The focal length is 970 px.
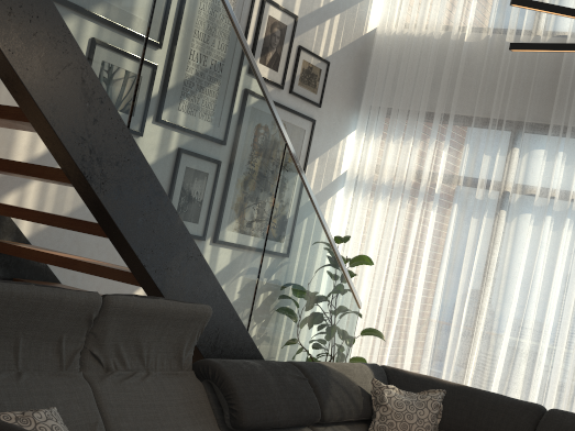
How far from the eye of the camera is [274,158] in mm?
4496

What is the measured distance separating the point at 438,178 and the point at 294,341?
237 cm

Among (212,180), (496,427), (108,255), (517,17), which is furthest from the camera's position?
(517,17)

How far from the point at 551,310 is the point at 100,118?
12.9 feet

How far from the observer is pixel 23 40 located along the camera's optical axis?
3160 millimetres

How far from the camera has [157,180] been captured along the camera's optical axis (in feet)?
12.4

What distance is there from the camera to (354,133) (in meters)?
7.38

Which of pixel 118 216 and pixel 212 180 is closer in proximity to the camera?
pixel 118 216

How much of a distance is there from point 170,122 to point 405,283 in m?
3.34

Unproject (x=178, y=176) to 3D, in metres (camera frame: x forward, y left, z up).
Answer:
(3.95, 0.44, 0.16)

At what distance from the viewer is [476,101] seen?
6.76 metres

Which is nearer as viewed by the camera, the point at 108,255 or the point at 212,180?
the point at 212,180

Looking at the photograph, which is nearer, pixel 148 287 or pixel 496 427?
pixel 148 287

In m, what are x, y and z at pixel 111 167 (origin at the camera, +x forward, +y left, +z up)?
(3.57, 0.63, 0.17)

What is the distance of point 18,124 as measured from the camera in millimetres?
3651

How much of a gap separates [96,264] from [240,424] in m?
0.96

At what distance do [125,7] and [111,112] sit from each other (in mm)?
391

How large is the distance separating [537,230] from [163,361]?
3409 mm

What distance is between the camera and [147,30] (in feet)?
12.1

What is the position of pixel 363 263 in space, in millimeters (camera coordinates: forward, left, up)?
(6826, -534, -336)

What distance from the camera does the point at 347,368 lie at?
484 centimetres

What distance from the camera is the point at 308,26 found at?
262 inches

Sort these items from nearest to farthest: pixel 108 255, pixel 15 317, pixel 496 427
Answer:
pixel 15 317 → pixel 496 427 → pixel 108 255
